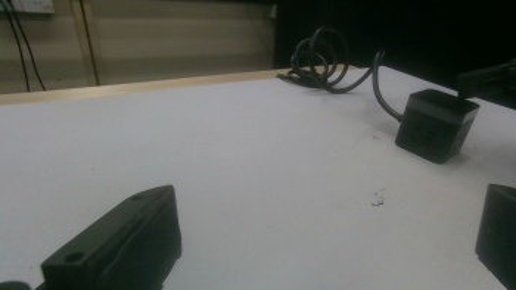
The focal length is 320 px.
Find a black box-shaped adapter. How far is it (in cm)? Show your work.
Pixel: (438, 117)
Endpoints: (422, 157), (447, 94)
Apparent size = √((447 − 422)² + (157 − 94)²) = 68 px
True size ≈ 6.9 cm
Distance from the camera = focal length × true size / apparent size = 320 × 6.9 / 68 = 32.5 cm
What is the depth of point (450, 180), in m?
0.306
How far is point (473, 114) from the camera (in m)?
0.322
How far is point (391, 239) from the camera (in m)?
0.222
